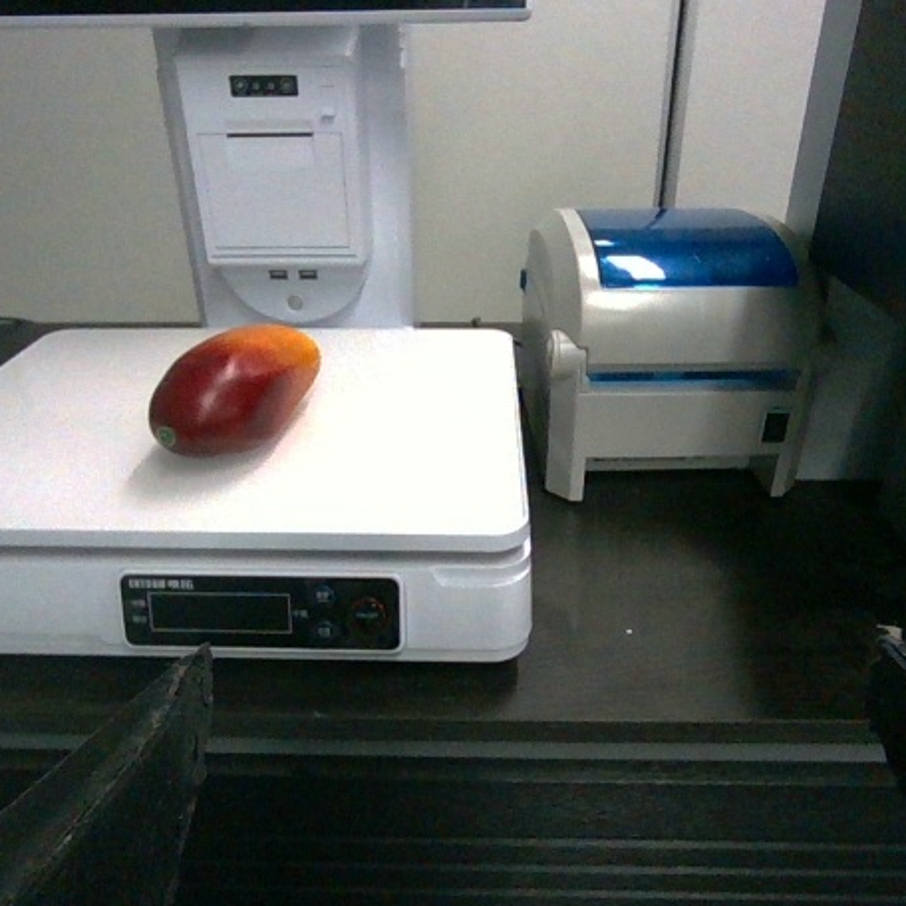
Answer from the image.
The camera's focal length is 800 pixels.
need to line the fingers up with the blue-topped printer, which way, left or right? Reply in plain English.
Right, as far as I can tell.
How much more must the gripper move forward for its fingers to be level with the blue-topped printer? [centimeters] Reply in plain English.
Approx. 40.8 cm.
